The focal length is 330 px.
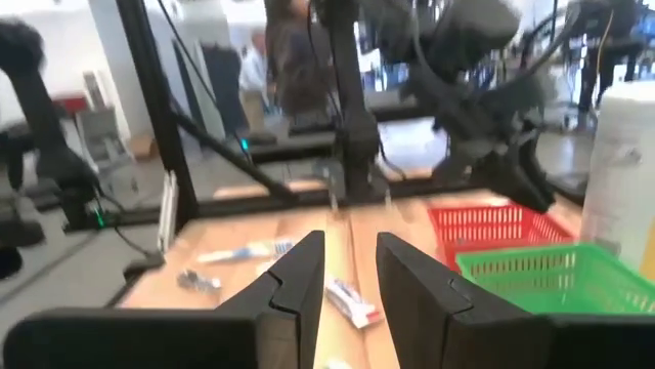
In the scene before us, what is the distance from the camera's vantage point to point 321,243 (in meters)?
0.094

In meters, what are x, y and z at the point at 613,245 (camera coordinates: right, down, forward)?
(0.320, 0.065, 0.364)

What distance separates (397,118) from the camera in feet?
3.225

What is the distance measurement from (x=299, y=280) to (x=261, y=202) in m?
0.647

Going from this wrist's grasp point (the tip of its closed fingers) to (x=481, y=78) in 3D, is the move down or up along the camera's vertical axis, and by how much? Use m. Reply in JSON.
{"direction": "up", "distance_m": 0.128}

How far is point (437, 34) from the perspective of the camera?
336 millimetres

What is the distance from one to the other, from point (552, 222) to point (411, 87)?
0.833 ft

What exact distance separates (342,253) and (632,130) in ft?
1.209

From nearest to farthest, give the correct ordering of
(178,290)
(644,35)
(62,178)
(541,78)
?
1. (541,78)
2. (178,290)
3. (62,178)
4. (644,35)

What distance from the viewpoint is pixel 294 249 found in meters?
0.089

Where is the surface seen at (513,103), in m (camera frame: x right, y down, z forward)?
(0.188, -0.084, 0.330)

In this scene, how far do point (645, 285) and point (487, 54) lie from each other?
0.835 ft

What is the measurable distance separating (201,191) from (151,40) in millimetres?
317

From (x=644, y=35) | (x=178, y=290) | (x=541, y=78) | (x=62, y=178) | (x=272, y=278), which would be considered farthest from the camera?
(x=644, y=35)

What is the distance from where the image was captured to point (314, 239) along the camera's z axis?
9.5cm

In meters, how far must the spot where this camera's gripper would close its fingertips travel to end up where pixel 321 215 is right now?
0.538

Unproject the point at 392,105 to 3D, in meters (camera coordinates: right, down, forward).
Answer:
(0.197, -0.239, 0.967)

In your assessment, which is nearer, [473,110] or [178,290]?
[473,110]

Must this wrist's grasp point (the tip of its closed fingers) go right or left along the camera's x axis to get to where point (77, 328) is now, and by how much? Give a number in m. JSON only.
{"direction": "left", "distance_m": 0.036}

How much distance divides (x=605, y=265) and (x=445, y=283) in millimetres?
382

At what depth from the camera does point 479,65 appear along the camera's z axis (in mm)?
331

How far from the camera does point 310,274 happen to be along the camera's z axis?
0.241ft

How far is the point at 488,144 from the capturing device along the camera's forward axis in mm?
331

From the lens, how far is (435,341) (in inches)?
2.48

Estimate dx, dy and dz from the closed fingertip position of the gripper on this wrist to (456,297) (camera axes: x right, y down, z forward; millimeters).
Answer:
(15, 3, -45)

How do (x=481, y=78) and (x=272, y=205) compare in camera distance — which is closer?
(x=481, y=78)

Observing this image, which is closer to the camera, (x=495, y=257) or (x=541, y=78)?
(x=541, y=78)
